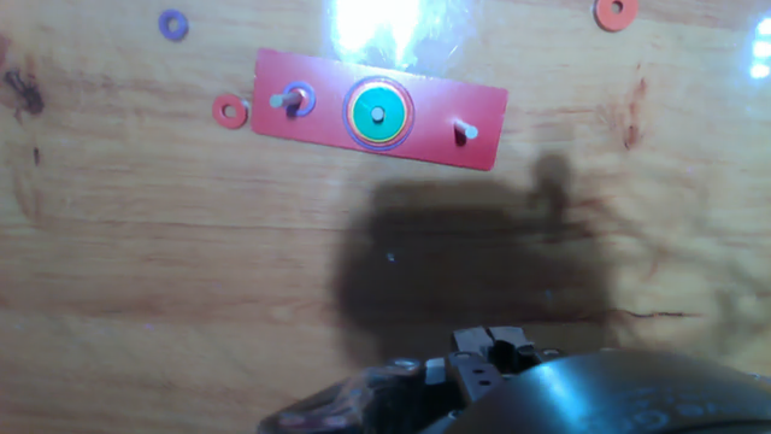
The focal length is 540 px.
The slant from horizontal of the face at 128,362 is 0 degrees.
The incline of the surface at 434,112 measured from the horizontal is 2 degrees.
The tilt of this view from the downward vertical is 13 degrees.
